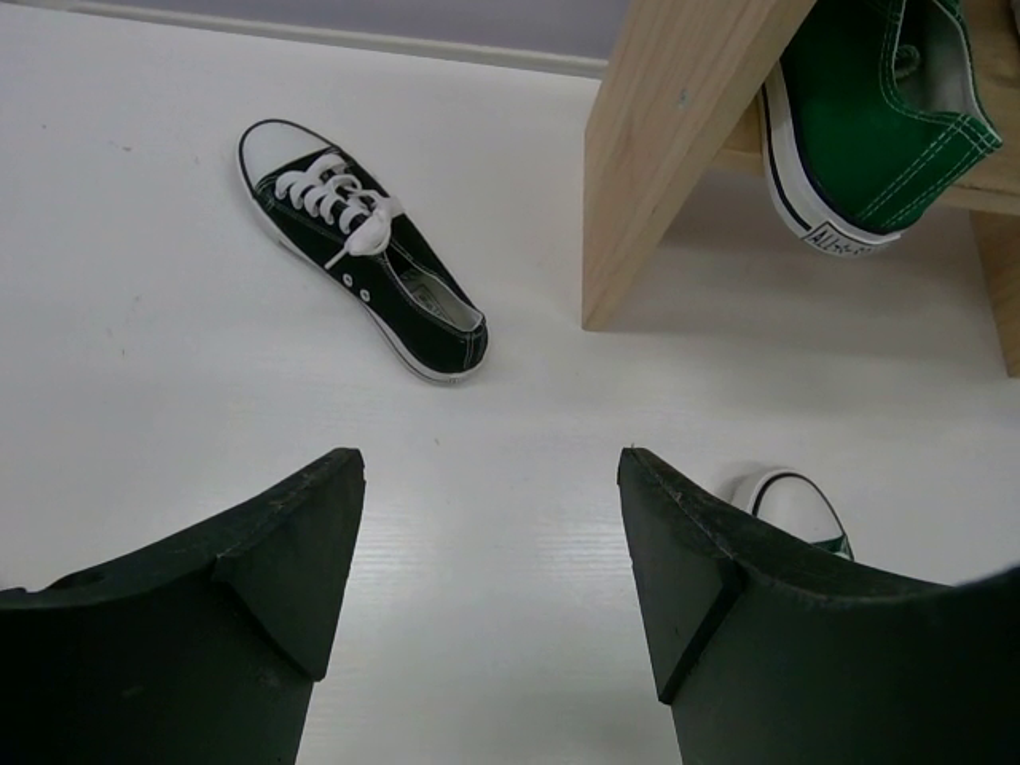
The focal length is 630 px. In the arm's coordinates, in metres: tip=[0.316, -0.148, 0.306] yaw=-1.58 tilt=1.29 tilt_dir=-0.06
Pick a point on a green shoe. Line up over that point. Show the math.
Green shoe: pixel (872, 115)
Where the gripper would land: (436, 581)
Offset right in the picture ~ 0.161 m
Offset up in the picture ~ 0.161 m
Picture right, in the arm's axes = (cos(yaw), sin(yaw)) = (cos(-1.58), sin(-1.58)) = (-0.009, -1.000)
Picture up, in the arm's axes = (-sin(yaw), cos(yaw)) = (1.000, -0.009)
Move = offset right * picture right + offset up * picture up = 0.161 * (-0.009, -1.000) + 0.161 * (1.000, -0.009) = (0.160, -0.162) m
Target = tip + move = (0.316, -0.148) + (0.160, -0.162) = (0.476, -0.310) m
Distance to move = sqrt(0.160**2 + (-0.162)**2) = 0.228 m
Lined up before the move (within 0.02 m)? 0.228 >= 0.02, so no
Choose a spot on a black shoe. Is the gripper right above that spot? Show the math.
Black shoe: pixel (321, 206)
Where the gripper would land: (436, 581)
Offset right in the picture ~ -0.091 m
Offset up in the picture ~ 0.234 m
Picture right, in the arm's axes = (cos(yaw), sin(yaw)) = (cos(-1.58), sin(-1.58)) = (-0.009, -1.000)
Picture up, in the arm's axes = (-sin(yaw), cos(yaw)) = (1.000, -0.009)
Move = offset right * picture right + offset up * picture up = -0.091 * (-0.009, -1.000) + 0.234 * (1.000, -0.009) = (0.235, 0.089) m
Target = tip + move = (0.316, -0.148) + (0.235, 0.089) = (0.551, -0.059) m
Distance to move = sqrt(0.235**2 + 0.089**2) = 0.251 m
Lined up (within 0.02 m)? 0.251 >= 0.02, so no
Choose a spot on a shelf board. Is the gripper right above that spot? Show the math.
Shelf board: pixel (990, 190)
Where the gripper would land: (436, 581)
Offset right in the picture ~ 0.264 m
Offset up in the picture ~ 0.172 m
Picture right, in the arm's axes = (cos(yaw), sin(yaw)) = (cos(-1.58), sin(-1.58)) = (-0.009, -1.000)
Picture up, in the arm's axes = (-sin(yaw), cos(yaw)) = (1.000, -0.009)
Move = offset right * picture right + offset up * picture up = 0.264 * (-0.009, -1.000) + 0.172 * (1.000, -0.009) = (0.170, -0.266) m
Target = tip + move = (0.316, -0.148) + (0.170, -0.266) = (0.486, -0.414) m
Distance to move = sqrt(0.170**2 + (-0.266)**2) = 0.316 m
Lined up (within 0.02 m)? 0.316 >= 0.02, so no
